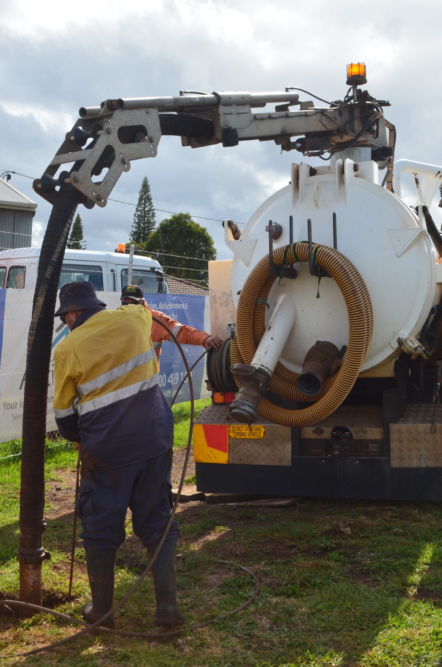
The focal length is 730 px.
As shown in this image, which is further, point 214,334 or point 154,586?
point 214,334

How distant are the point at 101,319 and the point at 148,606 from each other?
5.50ft

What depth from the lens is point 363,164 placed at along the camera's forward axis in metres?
5.51

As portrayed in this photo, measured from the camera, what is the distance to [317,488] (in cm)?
553

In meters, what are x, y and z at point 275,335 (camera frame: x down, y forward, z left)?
(0.01, 5.24, -0.39)

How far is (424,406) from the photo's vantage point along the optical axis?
5.57m

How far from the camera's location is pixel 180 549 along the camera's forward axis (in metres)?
5.20

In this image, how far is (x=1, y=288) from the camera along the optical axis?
27.7 ft

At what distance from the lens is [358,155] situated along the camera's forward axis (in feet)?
19.9

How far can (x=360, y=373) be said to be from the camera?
5.37 metres

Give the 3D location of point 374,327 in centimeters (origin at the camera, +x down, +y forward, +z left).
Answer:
(-5, 527, -111)

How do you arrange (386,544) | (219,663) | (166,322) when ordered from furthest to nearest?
(166,322) → (386,544) → (219,663)

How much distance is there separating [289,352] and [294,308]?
346mm

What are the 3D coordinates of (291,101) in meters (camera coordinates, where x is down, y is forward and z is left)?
(-1.84, 5.72, -0.56)

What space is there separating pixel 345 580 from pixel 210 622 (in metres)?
0.94

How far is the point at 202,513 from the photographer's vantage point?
6.15 m

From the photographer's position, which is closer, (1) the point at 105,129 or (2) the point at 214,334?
(1) the point at 105,129

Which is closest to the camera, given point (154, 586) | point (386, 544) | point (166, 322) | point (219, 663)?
point (219, 663)

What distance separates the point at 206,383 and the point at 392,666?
10.7 ft

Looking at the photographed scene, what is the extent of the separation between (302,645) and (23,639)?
1.44m

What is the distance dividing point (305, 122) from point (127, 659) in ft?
13.3

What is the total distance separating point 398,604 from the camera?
3.94 meters

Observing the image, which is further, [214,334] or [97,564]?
[214,334]
